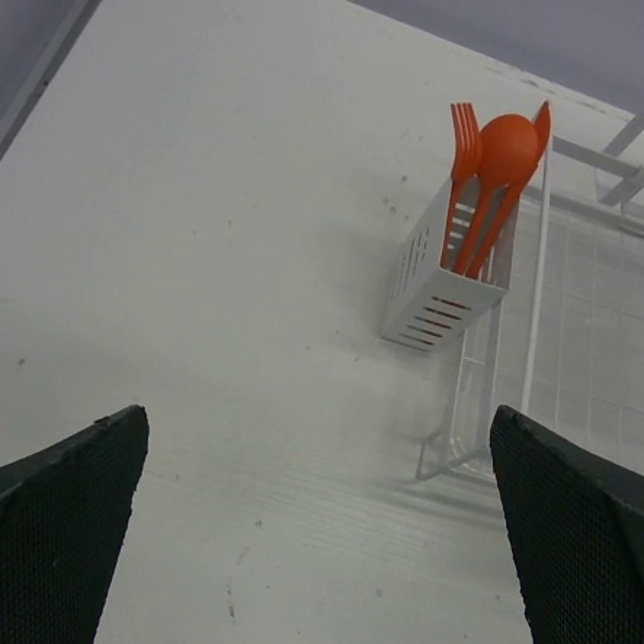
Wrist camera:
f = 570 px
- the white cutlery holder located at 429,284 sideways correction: right 2.5 inches
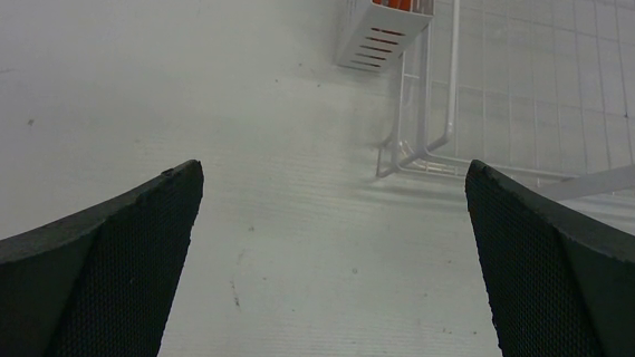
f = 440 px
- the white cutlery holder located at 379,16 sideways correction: right 1.2 inches
